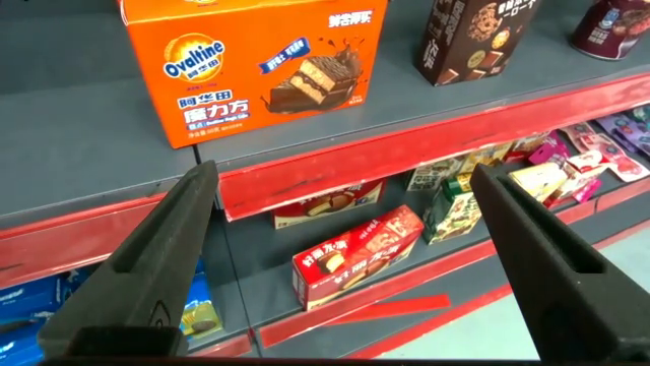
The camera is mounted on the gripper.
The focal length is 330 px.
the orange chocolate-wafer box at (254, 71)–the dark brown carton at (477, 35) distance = 20.7 cm
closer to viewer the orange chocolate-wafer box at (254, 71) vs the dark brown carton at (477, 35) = the orange chocolate-wafer box
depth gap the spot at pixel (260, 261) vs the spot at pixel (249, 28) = 40.3 cm
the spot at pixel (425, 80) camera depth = 33.2 cm
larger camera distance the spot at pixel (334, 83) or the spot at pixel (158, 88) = the spot at pixel (334, 83)
